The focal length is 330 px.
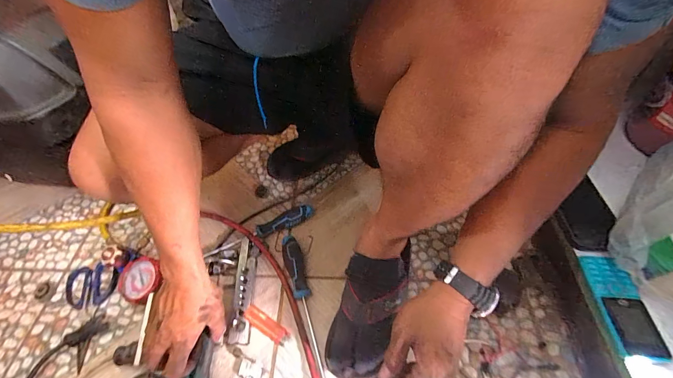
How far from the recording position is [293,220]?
24.21 inches

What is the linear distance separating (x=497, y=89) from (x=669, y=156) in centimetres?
41.4

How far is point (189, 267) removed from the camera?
0.40 meters

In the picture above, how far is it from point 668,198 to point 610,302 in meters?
0.15

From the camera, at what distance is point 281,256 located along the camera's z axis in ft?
1.91

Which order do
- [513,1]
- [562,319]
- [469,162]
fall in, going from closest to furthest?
[513,1] < [469,162] < [562,319]

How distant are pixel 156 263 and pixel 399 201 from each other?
41.5cm

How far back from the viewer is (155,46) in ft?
1.00

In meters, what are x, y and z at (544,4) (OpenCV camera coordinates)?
(0.103, -0.092, 0.166)

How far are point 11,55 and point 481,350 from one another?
36.32 inches

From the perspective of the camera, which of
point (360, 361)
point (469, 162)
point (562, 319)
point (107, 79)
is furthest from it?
point (562, 319)

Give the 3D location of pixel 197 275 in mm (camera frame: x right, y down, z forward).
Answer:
(-177, 110, 409)

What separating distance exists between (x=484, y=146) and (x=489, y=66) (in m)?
0.06

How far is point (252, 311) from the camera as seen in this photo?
496 millimetres

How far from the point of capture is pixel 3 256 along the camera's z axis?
0.59 meters

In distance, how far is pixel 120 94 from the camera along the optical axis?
1.012 feet

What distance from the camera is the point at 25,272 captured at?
0.57 m

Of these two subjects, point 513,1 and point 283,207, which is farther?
point 283,207

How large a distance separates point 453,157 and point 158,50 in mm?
291

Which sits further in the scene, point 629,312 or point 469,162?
point 629,312

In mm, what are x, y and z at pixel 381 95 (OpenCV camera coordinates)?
(45, -94, 330)

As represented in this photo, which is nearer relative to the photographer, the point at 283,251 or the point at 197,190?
the point at 197,190

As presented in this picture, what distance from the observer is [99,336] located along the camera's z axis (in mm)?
497
